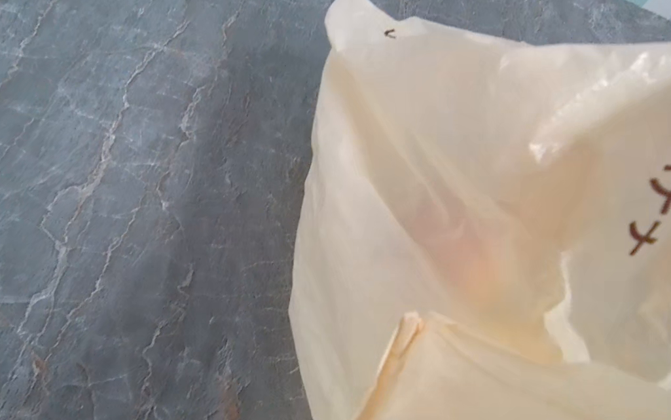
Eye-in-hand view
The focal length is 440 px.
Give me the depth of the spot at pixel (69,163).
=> 23.3 centimeters
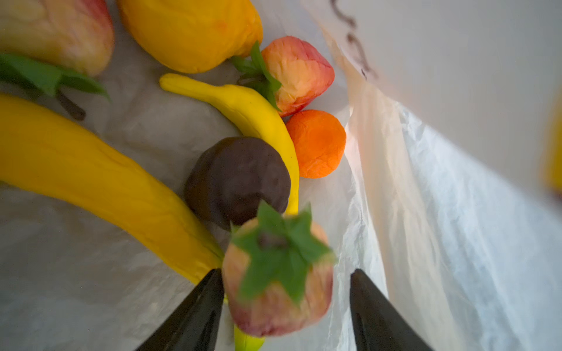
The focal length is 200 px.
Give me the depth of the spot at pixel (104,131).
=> 10.3 centimeters
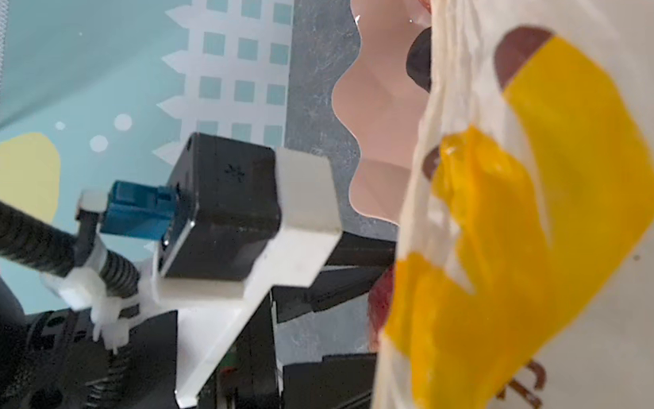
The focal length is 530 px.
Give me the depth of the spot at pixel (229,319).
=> 18.9 centimeters
